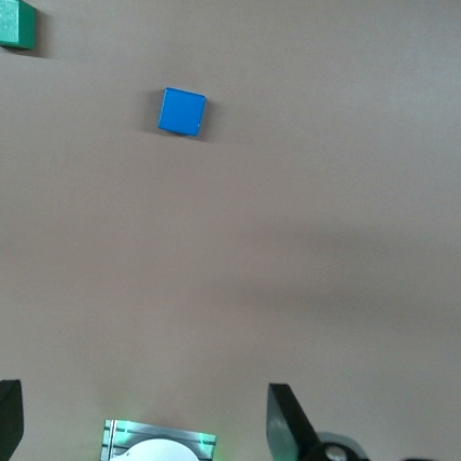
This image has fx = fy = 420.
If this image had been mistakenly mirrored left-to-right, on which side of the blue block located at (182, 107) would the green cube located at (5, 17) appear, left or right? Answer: right
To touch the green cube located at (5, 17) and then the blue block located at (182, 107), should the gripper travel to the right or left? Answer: right
